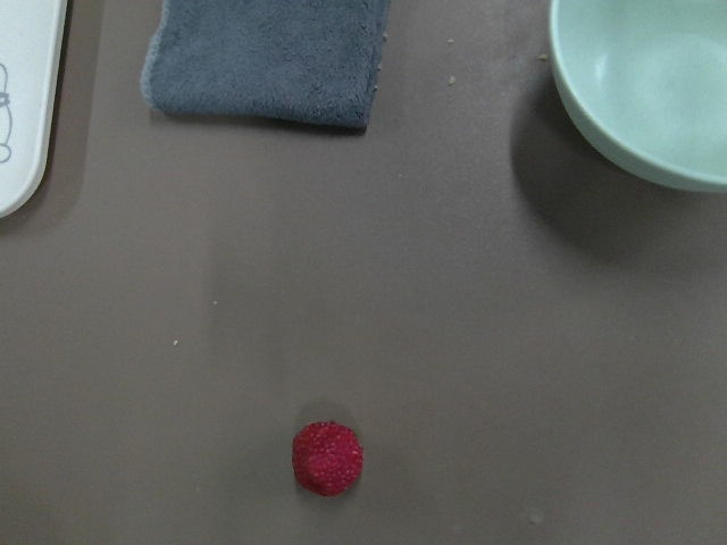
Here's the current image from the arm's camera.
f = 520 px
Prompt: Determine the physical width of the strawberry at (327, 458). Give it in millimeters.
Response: 31

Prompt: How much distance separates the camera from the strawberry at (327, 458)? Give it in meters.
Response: 0.219

